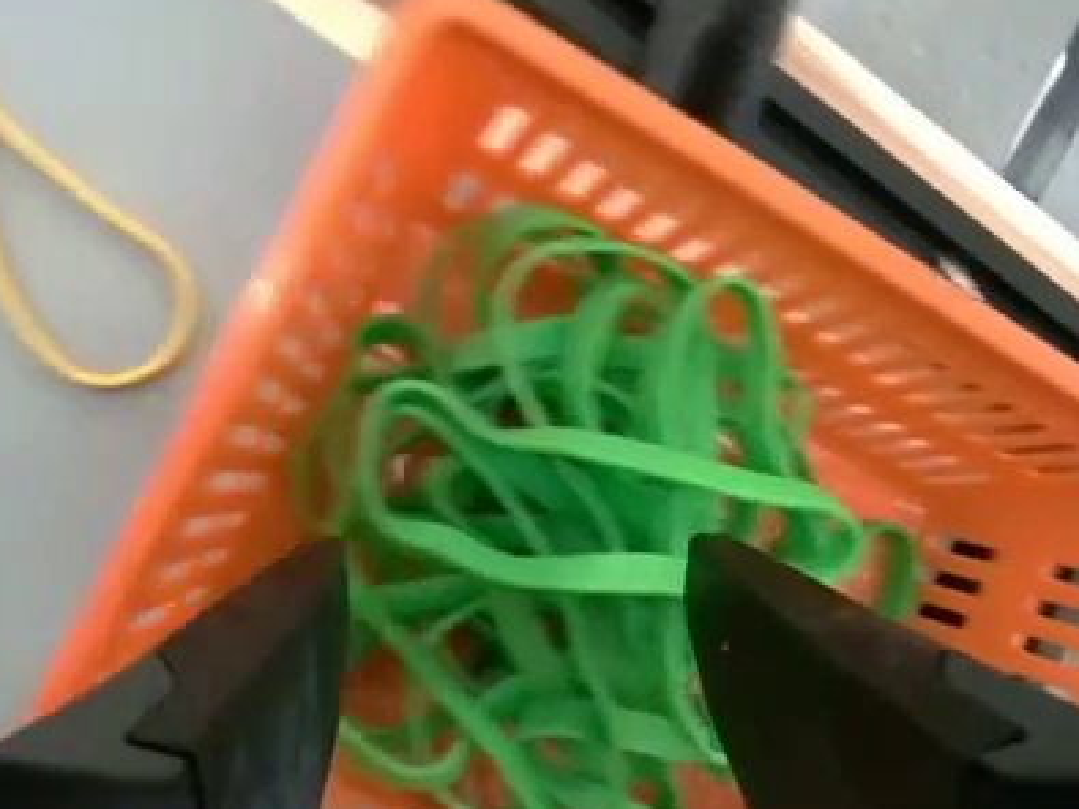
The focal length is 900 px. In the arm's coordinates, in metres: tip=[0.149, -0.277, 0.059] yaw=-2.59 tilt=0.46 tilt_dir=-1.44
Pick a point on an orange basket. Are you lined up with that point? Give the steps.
Orange basket: at (973, 449)
Going straight down, the gripper lands at: (478, 560)
Offset right in the image ≈ 0.094 m
Offset up in the image ≈ 0.019 m
Image right, in the arm's axes = (cos(yaw), sin(yaw)) = (cos(-2.59), sin(-2.59)) = (-0.852, -0.524)
Image up, in the arm's axes = (-sin(yaw), cos(yaw)) = (0.524, -0.852)
Move = offset right × image right + offset up × image up = 0.094 × (-0.852, -0.524) + 0.019 × (0.524, -0.852) = (-0.070, -0.065) m
Goal = tip + move = (0.149, -0.277) + (-0.070, -0.065) = (0.079, -0.342) m
Length of the move = √((-0.070)² + (-0.065)²) = 0.096 m
Lined up (within 0.02 m)? 0.096 ≥ 0.02, so no
